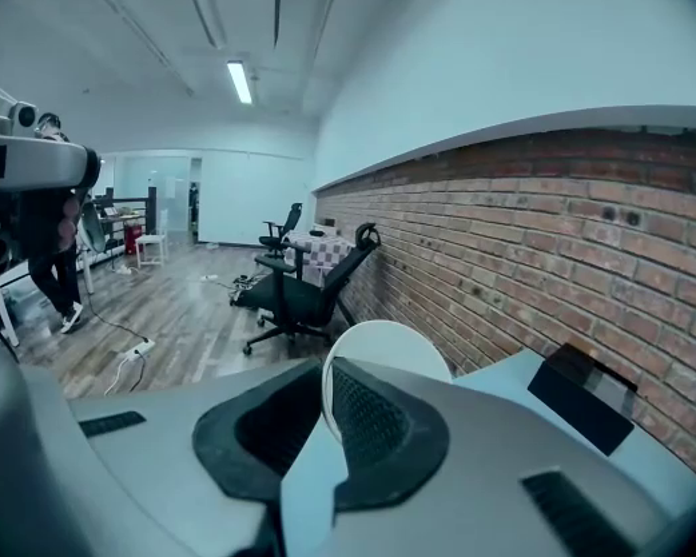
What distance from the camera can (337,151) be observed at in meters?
2.15

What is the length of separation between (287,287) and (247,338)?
0.55 meters

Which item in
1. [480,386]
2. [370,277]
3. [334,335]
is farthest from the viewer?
[334,335]

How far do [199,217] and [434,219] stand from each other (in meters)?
4.61

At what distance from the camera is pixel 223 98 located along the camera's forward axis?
275.2cm

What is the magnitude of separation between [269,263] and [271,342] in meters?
0.77

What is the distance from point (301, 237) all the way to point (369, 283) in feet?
2.69

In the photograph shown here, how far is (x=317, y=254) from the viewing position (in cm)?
180.7

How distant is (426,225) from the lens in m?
1.01

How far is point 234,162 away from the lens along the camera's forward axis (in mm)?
3394

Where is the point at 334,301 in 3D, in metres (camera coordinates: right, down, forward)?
(-0.090, 0.157, 1.379)

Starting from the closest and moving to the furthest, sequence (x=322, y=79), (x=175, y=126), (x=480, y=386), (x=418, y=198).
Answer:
(x=480, y=386), (x=418, y=198), (x=322, y=79), (x=175, y=126)

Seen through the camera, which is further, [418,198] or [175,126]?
[175,126]

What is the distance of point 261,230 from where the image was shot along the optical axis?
4073 mm

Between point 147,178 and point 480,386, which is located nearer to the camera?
point 480,386

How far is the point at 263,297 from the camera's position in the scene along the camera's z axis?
3.986 ft

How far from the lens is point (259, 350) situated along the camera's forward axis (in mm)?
1383

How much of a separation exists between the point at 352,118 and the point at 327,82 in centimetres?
150.8

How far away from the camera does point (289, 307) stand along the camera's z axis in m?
1.25

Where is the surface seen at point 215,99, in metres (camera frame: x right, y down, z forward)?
(-2.677, -3.678, 2.707)

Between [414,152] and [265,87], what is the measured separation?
3491 millimetres

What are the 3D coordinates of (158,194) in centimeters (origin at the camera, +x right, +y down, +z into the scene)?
(-435.7, -187.7, 325.1)

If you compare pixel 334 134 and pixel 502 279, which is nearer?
pixel 502 279
